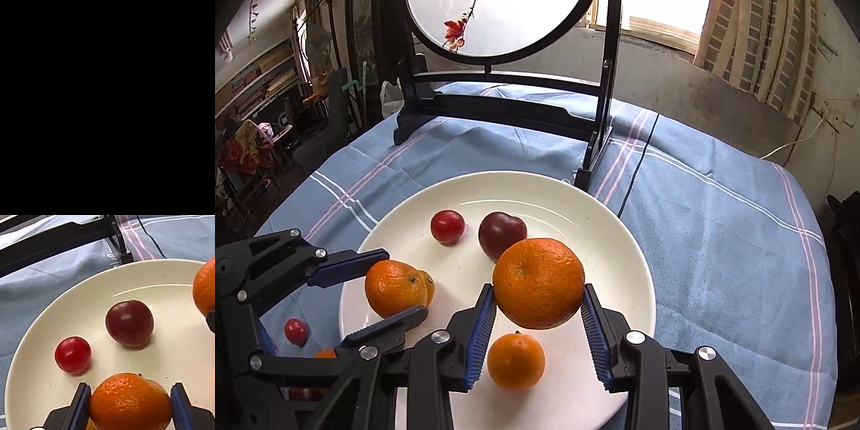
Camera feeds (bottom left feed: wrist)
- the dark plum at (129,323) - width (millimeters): 42
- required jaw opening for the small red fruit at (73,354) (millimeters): 32
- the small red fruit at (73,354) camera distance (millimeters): 190
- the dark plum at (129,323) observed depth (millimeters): 195
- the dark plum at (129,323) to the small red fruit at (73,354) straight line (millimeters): 54
